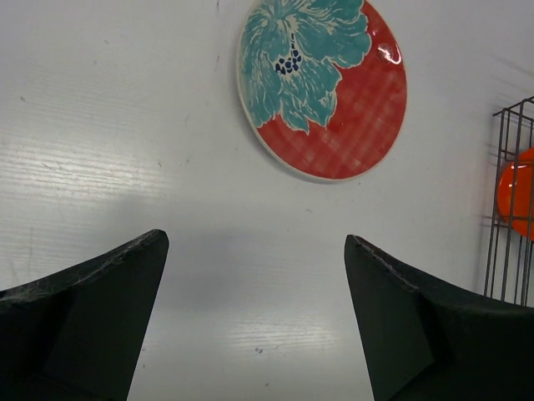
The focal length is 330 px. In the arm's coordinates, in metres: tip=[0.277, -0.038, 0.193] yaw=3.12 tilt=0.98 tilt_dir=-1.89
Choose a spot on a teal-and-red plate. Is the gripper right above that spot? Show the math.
Teal-and-red plate: pixel (325, 83)
Spot straight below the gripper: (184, 226)
Offset right in the picture: about 0.147 m
Offset up in the picture: about 0.158 m
Picture right, in the arm's axes = (cos(yaw), sin(yaw)) = (cos(3.12), sin(3.12)) = (-1.000, 0.022)
Picture up, in the arm's axes = (-sin(yaw), cos(yaw)) = (-0.022, -1.000)
Move = offset right * picture right + offset up * picture up = 0.147 * (-1.000, 0.022) + 0.158 * (-0.022, -1.000) = (-0.150, -0.155) m
Target = tip + move = (0.277, -0.038) + (-0.150, -0.155) = (0.127, -0.193) m
Length of the move = sqrt((-0.150)^2 + (-0.155)^2) = 0.216 m
Lined up (within 0.02 m)? 0.216 >= 0.02, so no
